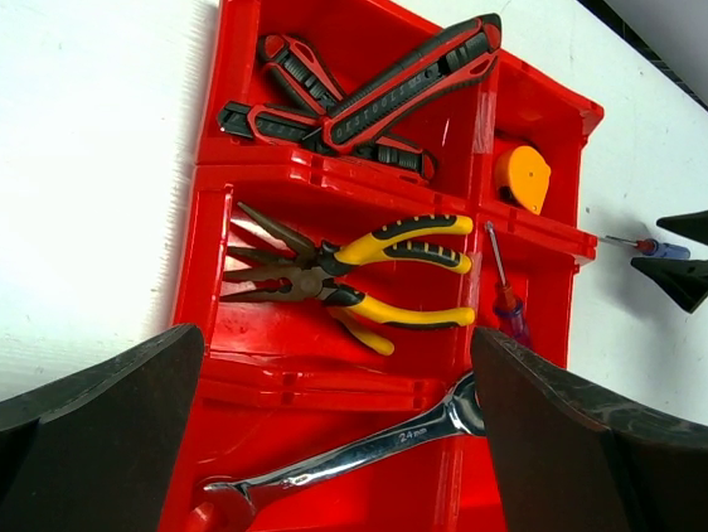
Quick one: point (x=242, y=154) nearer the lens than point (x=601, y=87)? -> Yes.
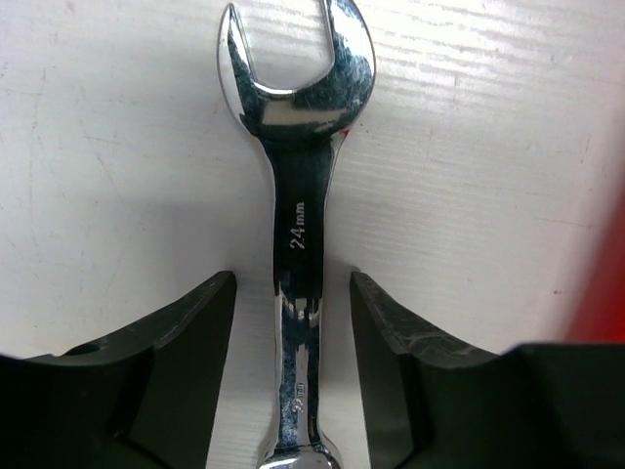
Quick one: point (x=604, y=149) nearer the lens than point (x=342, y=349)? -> Yes.
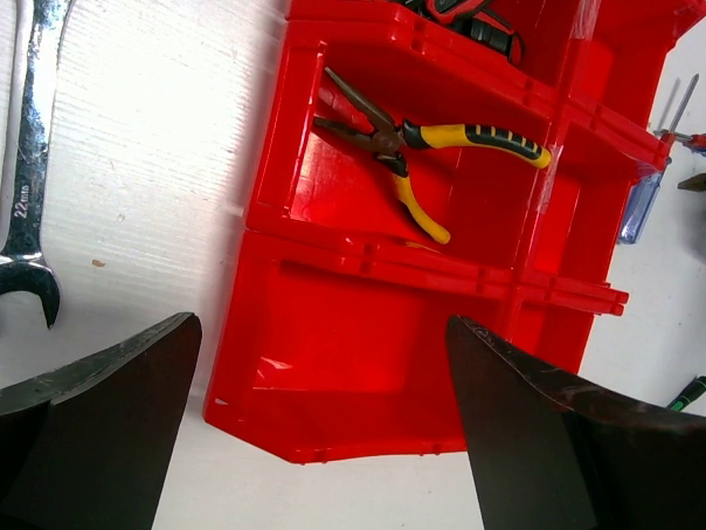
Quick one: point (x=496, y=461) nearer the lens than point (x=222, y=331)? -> Yes.
